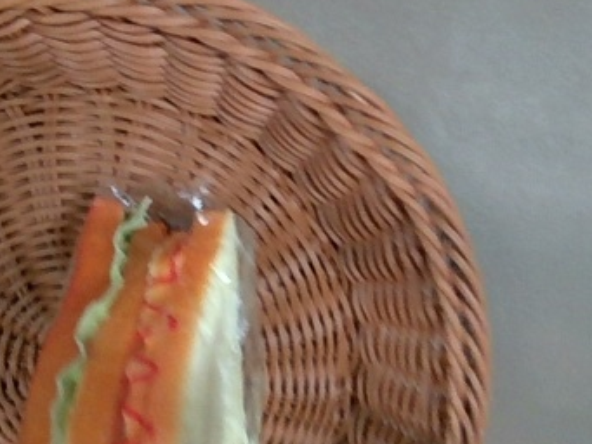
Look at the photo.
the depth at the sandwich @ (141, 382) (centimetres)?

Roughly 17.0 centimeters from the viewpoint.

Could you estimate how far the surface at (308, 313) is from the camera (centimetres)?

Roughly 26.9 centimeters from the viewpoint.

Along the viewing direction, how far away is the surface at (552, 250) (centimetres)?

I'd estimate 29.6 centimeters.

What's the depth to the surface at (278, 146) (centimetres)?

Maybe 24.7 centimeters.

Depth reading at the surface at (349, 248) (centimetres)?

Maybe 26.1 centimeters.

